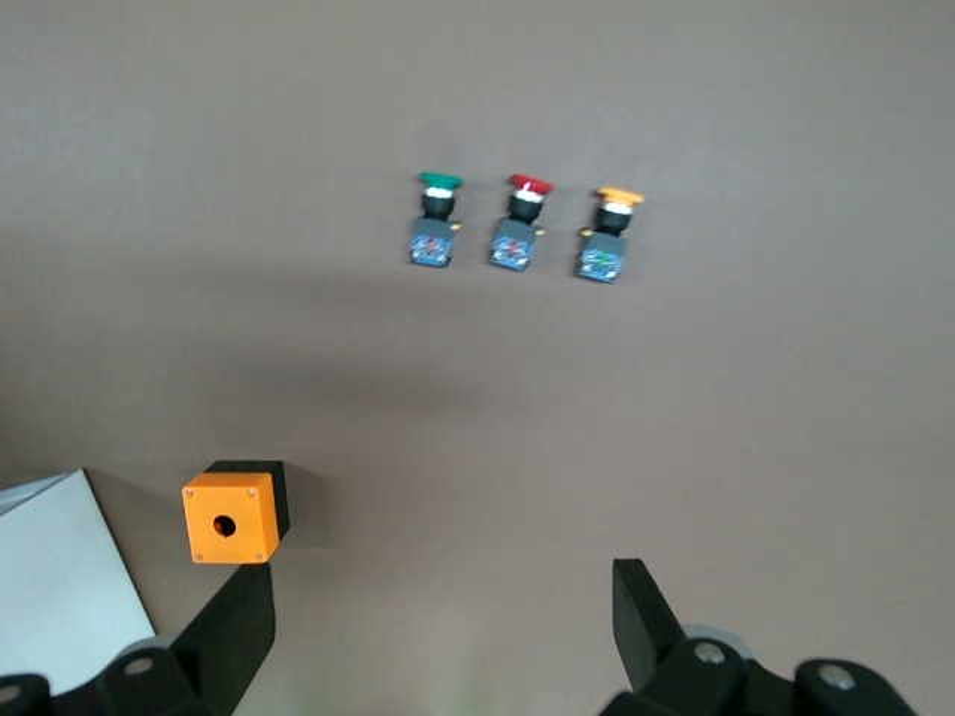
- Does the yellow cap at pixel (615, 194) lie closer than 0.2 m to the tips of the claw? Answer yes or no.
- No.
